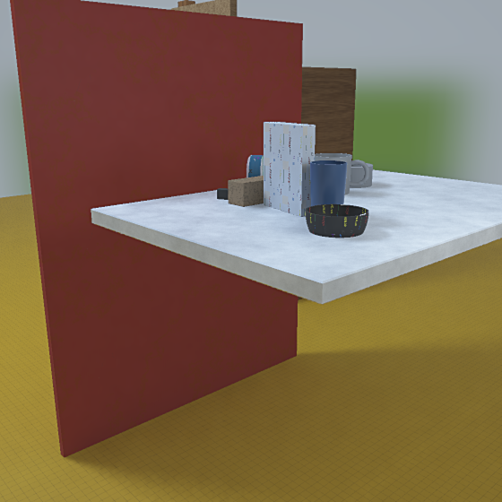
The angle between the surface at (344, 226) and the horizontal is 80°.
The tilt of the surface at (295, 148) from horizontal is 90°.
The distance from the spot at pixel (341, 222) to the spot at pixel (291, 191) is 19.5 cm.
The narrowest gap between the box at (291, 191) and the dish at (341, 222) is 6.6 cm.
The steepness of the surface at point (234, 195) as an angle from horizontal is 90°.
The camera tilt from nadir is 74°.
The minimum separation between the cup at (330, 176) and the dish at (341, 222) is 1.1 cm.
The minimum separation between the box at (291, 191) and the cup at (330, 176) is 0.5 cm.
